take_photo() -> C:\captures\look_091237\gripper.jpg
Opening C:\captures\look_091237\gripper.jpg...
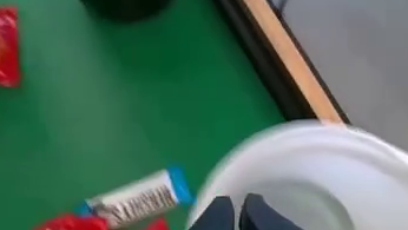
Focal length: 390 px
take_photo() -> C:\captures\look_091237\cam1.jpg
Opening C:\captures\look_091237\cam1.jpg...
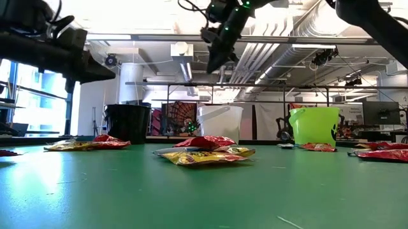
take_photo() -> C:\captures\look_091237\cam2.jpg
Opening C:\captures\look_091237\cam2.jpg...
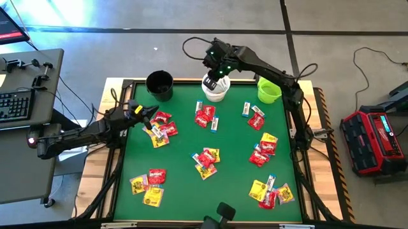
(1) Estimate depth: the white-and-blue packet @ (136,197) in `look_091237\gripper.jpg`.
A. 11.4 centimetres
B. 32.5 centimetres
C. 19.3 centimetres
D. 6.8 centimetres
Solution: B
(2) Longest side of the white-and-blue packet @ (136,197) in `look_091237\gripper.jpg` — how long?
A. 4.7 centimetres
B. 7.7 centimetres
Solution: B
